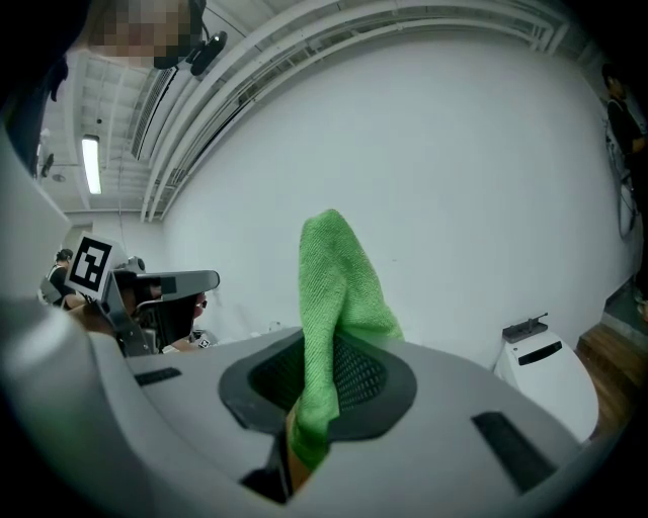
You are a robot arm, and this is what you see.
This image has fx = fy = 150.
Depth-wise, the point at (406, 318) or the point at (314, 195): which comes first?
point at (406, 318)

Who is nearer to the camera, the point at (392, 201) or the point at (219, 173)?
point at (392, 201)

What is the distance between the camera and the point at (455, 164)? In centimeters, please. Digits only.
52.7

How far off is the point at (277, 214) from whoever took this picture? In centimeters, please. Digits only.
97.4

From the camera, how far is the point at (327, 136)? In centimeters, please. Digits only.
78.1

What is the true 3D distance from the point at (219, 173) to the point at (314, 195)? In centimeters, please. Digits only.
118.0

